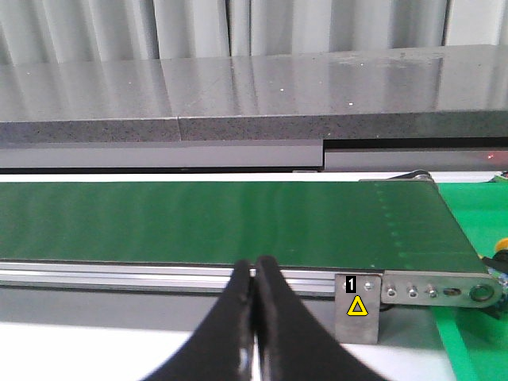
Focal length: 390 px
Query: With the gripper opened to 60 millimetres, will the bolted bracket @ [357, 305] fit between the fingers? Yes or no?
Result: yes
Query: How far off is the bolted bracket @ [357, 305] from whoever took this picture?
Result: 303 millimetres
